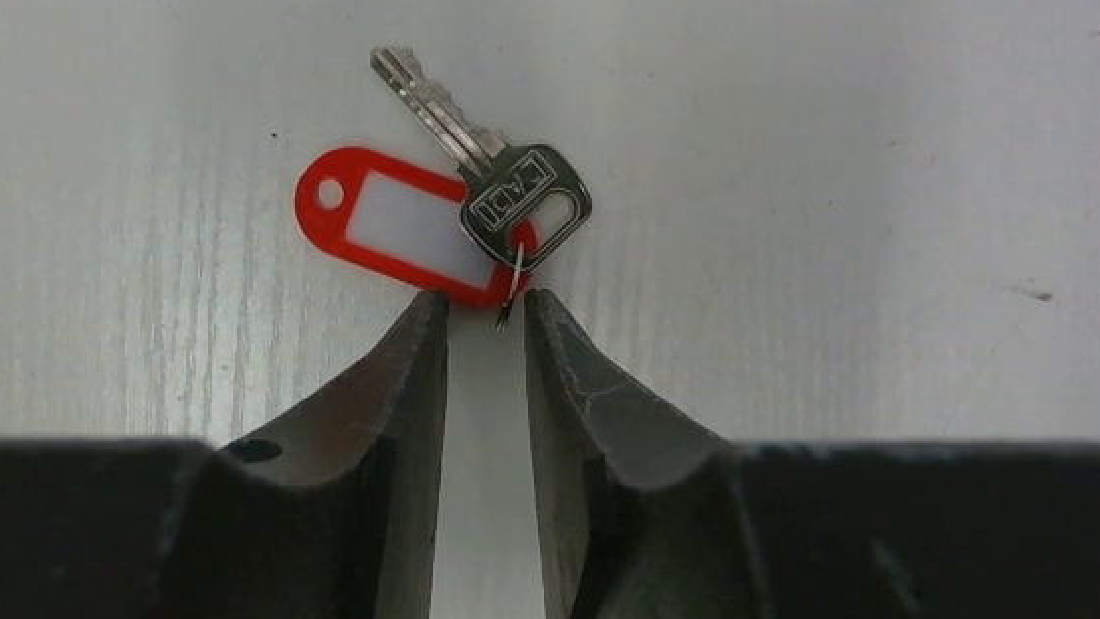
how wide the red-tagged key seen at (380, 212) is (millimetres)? Looks like 22 millimetres.
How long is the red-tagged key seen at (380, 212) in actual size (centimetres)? Looks like 3.7 centimetres.
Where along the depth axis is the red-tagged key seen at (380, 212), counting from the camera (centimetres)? Somewhere near 15.2 centimetres.
